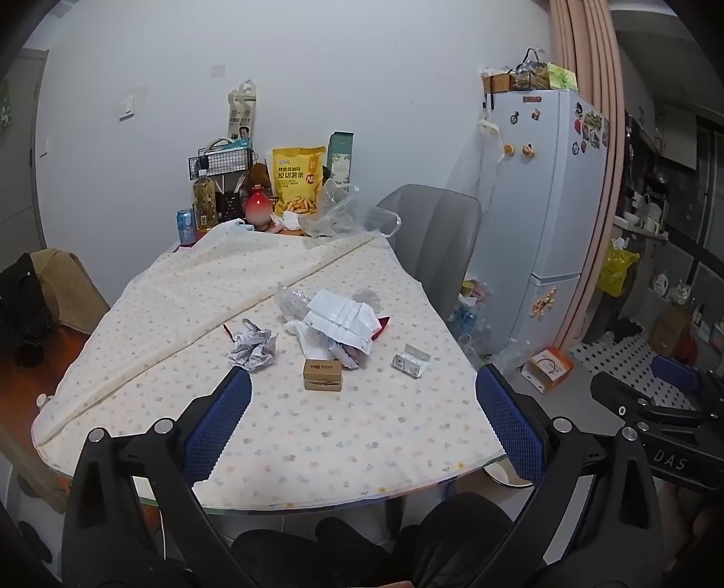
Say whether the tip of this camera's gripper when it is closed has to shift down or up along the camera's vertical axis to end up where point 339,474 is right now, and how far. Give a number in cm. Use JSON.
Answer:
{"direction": "down", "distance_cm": 15.0}

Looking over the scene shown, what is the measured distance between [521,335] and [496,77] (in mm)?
1334

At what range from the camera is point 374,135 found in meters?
1.145

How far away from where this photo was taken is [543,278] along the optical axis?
1062 mm

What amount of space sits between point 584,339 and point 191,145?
8.739ft

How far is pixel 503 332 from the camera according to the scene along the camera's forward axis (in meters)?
1.309

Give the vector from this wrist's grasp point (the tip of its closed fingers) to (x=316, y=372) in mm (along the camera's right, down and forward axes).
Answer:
(-55, 65, 193)

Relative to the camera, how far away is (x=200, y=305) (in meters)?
0.476

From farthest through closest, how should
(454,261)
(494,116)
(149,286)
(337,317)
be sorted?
(494,116) → (454,261) → (149,286) → (337,317)

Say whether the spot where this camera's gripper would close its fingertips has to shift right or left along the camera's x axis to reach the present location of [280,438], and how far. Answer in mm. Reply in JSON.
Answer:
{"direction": "left", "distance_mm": 90}

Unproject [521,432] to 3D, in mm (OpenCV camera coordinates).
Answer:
(48, 43, 66)

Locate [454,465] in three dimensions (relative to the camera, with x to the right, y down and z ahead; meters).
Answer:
(0.099, 0.187, 0.243)

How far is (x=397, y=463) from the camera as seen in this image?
0.814ft

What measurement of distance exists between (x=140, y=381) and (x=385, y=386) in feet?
1.170

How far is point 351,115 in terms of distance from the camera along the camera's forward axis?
1.074 m

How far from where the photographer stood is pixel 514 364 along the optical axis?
1.135m

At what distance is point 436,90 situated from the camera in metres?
1.082

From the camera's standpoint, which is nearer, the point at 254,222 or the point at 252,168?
the point at 254,222

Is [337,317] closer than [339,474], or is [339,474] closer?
[339,474]

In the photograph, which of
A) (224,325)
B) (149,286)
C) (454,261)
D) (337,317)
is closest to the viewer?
(337,317)

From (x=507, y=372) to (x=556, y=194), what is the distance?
82.3cm

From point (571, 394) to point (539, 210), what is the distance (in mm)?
1032

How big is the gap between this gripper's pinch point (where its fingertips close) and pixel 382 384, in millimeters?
241

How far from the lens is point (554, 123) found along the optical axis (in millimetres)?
791

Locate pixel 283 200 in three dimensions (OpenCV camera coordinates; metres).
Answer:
(-0.293, -0.335, 0.982)

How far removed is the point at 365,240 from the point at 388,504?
705 millimetres

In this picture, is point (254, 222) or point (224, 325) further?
point (254, 222)
